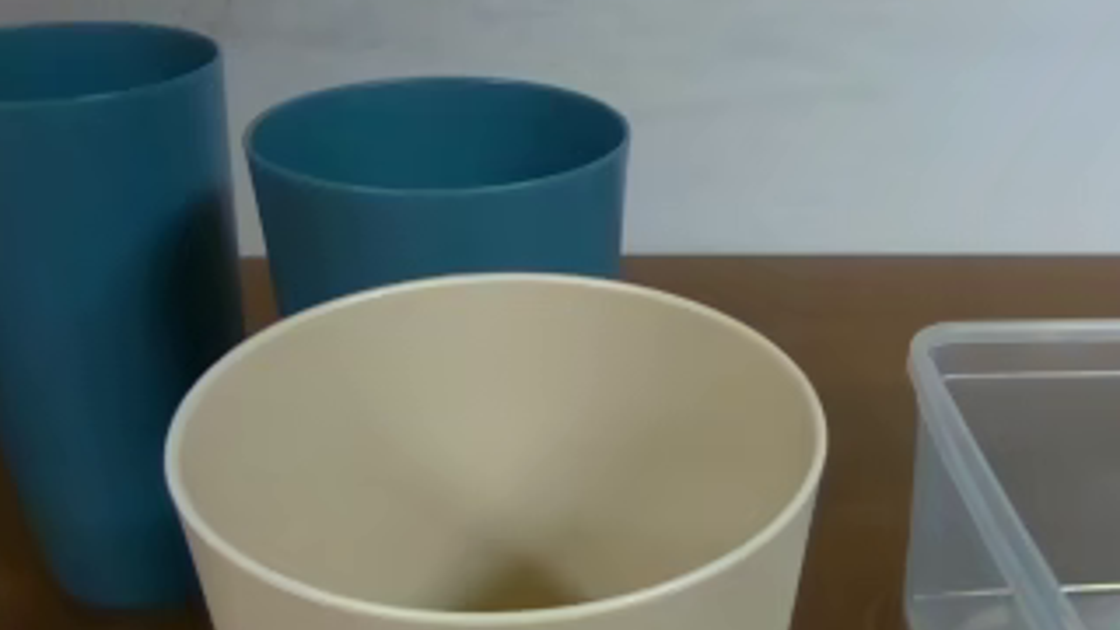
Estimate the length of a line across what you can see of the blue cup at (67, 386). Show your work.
True span ≈ 18.0 cm
Edge pixels: (37, 25), (85, 600)
Apparent span = sqrt((85 - 37)^2 + (600 - 25)^2) = 577 px
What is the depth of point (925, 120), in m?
0.63
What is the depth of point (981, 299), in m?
0.61
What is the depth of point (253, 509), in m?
0.17
